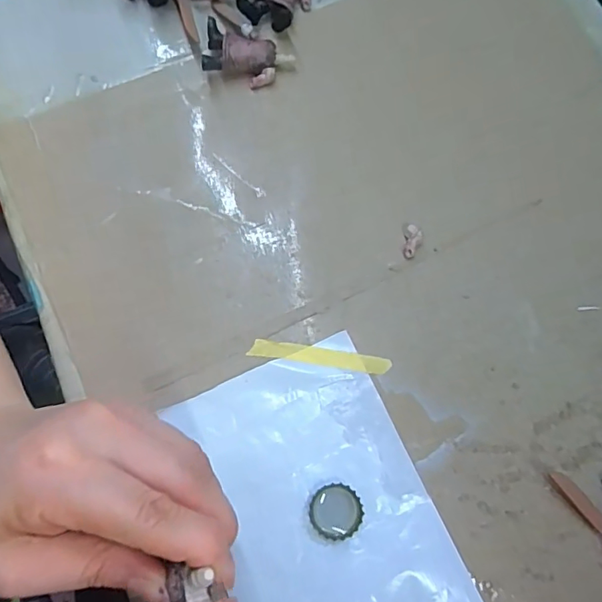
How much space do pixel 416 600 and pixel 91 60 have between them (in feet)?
1.286

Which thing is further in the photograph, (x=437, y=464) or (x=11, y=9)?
(x=11, y=9)

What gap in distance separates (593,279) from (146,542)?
290 millimetres

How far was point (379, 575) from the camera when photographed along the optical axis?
0.884 feet

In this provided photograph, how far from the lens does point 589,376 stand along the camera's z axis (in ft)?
0.967

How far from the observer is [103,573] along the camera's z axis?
0.607 ft

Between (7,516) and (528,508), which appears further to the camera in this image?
(528,508)

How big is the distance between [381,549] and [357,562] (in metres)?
0.015

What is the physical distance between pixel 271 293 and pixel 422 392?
106mm

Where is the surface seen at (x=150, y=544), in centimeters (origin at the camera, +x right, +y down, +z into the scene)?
(-5.2, 8.4, 17.2)

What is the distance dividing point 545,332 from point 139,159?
0.277 meters

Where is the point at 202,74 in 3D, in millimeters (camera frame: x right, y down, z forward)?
(-67, -154, 340)

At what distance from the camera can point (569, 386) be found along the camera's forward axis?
0.294m

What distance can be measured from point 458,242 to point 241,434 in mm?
178

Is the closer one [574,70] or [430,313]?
[430,313]

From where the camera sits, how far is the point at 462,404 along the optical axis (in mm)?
290

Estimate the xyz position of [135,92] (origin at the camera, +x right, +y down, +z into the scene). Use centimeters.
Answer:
(-11.2, -14.1, 33.8)

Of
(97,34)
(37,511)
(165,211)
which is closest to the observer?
(37,511)

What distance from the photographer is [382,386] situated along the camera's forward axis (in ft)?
0.957

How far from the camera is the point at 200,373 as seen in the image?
29.2 cm

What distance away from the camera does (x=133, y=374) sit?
28.8 cm

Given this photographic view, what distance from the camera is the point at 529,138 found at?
32.7 cm

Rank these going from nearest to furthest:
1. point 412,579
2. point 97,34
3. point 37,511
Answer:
1. point 37,511
2. point 412,579
3. point 97,34
